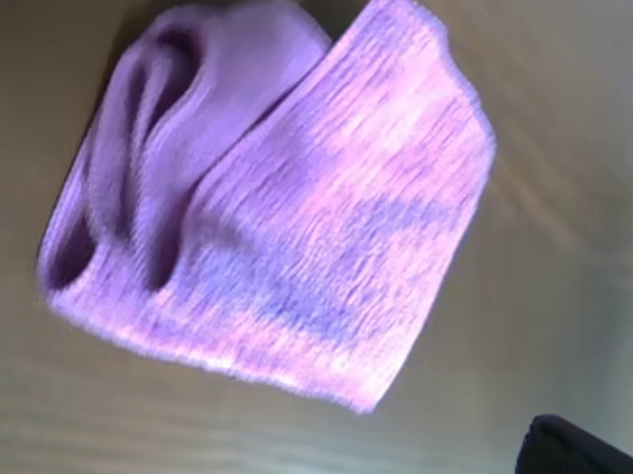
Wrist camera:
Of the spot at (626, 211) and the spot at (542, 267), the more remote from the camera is the spot at (626, 211).
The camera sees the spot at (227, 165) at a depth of 19 centimeters.
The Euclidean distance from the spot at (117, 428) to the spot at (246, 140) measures 11 centimeters.
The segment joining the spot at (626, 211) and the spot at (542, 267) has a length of 14 centimeters.
